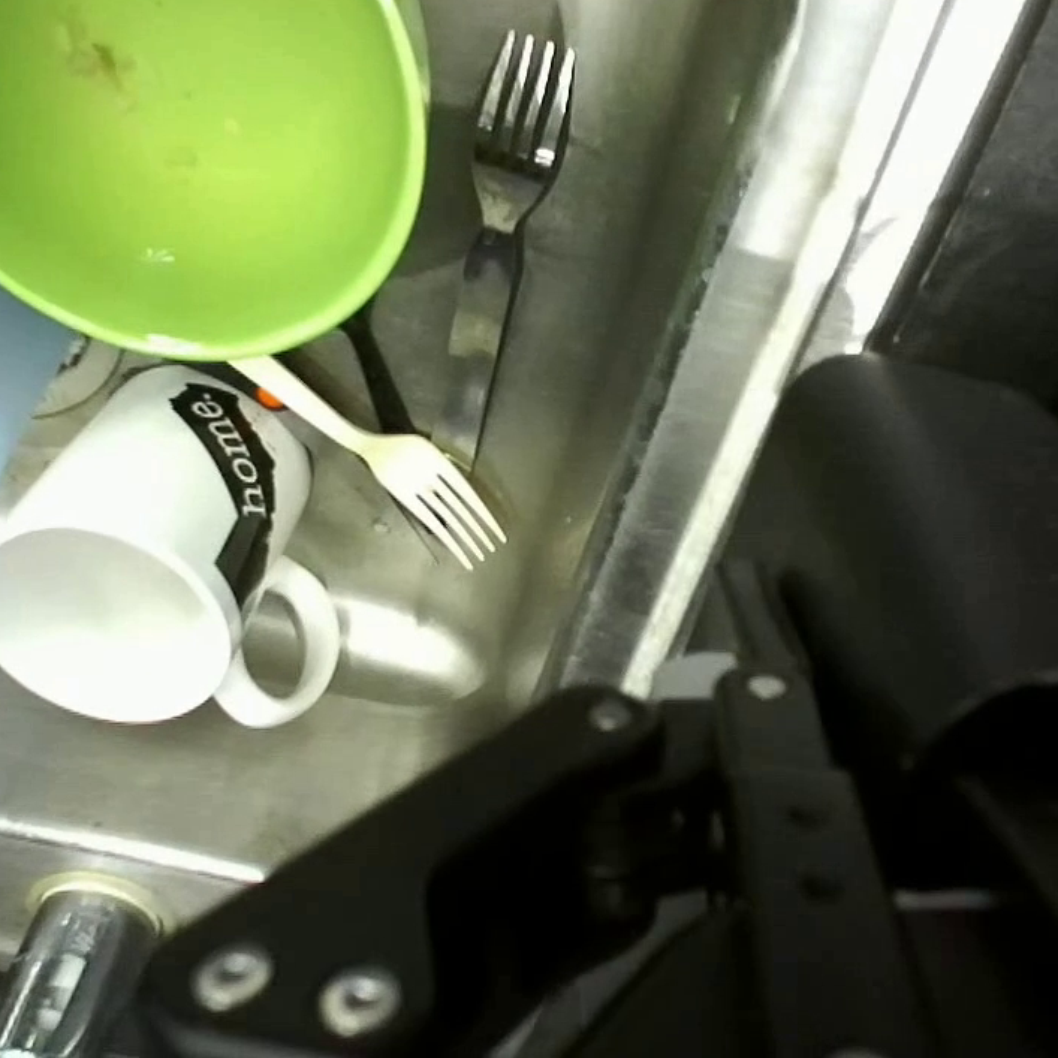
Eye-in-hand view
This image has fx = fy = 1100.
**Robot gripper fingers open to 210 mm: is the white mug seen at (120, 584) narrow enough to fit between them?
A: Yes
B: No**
A

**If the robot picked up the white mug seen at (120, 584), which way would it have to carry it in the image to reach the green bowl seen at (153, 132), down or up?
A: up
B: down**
A

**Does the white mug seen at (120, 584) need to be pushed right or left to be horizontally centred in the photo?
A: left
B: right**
B

